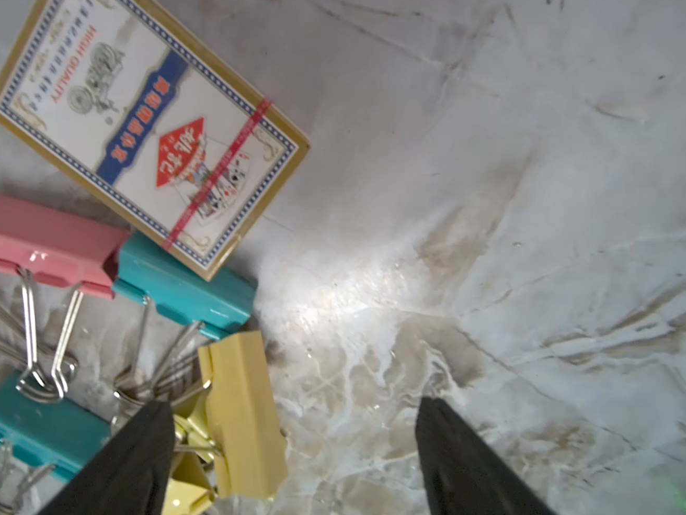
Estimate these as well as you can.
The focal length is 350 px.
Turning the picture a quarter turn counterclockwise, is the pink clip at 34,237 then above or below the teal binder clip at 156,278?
Below.

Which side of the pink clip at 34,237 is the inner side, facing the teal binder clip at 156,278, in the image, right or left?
Right.

